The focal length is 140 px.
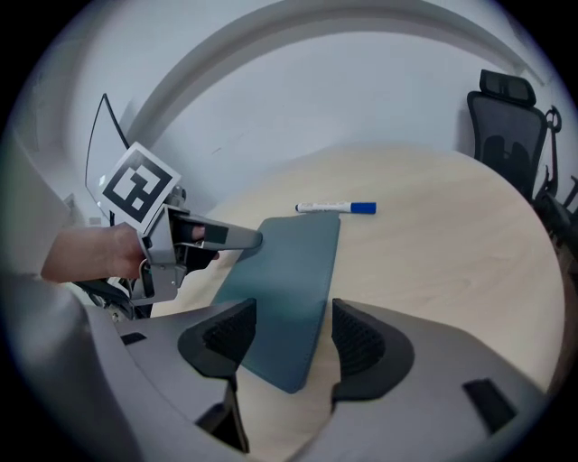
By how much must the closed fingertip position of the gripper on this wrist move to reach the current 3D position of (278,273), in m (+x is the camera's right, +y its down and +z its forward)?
(-0.008, 0.003, 0.063)

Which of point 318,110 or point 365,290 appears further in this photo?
point 318,110

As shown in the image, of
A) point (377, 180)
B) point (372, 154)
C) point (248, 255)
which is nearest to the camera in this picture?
point (248, 255)

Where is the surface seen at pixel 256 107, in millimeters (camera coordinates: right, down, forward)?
(-190, -678, 594)

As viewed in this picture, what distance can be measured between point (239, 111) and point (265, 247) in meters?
0.841

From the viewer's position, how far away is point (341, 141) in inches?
26.67

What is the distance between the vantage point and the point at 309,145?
71.5 cm

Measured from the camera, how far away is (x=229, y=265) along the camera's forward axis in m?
0.235

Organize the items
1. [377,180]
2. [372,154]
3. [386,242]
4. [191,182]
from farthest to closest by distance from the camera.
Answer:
[191,182] → [372,154] → [377,180] → [386,242]

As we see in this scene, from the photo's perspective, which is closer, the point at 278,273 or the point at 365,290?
the point at 365,290

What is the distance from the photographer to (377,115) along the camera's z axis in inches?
21.58

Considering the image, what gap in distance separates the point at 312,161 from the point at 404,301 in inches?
24.07

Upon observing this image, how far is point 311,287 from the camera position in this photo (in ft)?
0.459

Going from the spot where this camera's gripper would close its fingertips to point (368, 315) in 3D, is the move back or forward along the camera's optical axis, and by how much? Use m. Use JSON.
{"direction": "back", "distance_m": 0.044}

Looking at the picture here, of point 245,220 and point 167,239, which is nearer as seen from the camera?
point 167,239

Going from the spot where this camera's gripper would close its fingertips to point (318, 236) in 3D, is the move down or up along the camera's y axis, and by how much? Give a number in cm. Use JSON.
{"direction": "up", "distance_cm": 4.3}

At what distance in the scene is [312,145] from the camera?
71.4 centimetres

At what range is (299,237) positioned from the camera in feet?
0.677

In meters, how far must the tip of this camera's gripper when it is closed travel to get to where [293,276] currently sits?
0.053

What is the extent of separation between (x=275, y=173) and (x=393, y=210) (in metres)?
0.580

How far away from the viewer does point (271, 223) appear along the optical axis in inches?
10.40

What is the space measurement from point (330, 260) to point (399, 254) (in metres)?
0.082

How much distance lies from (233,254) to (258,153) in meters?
0.729

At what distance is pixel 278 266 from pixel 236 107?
0.902m

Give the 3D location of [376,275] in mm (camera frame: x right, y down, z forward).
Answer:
(91, 48, 127)

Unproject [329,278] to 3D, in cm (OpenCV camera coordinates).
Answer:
(4.3, 5.3, 14.3)

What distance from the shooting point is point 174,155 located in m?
0.767
